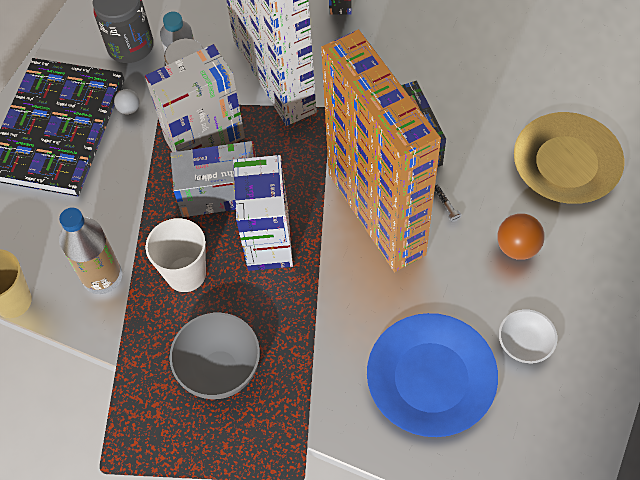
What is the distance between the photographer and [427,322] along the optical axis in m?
1.360

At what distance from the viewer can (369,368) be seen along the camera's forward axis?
1.328 meters

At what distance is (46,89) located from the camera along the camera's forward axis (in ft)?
5.162

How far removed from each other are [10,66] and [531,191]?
1506mm

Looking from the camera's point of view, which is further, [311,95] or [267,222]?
[311,95]

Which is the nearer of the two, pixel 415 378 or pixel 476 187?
pixel 415 378

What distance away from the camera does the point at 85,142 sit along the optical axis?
4.992 feet

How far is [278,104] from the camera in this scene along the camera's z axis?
5.003ft

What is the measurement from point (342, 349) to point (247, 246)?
0.643 feet

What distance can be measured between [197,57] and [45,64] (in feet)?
1.099

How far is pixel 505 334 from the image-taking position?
4.437 ft

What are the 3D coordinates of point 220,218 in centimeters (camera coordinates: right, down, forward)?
(-15.0, -3.2, 146.9)

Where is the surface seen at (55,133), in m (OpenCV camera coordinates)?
(-0.416, -0.167, 1.532)

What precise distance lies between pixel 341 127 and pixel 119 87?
456mm

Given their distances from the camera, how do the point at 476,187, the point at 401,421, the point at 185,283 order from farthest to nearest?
the point at 476,187, the point at 185,283, the point at 401,421

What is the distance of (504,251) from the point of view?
54.79 inches

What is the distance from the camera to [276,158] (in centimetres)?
133.4

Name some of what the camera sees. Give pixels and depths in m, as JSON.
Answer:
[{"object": "plate", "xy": [569, 157], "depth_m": 1.492}, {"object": "book", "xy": [56, 125], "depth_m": 1.539}]
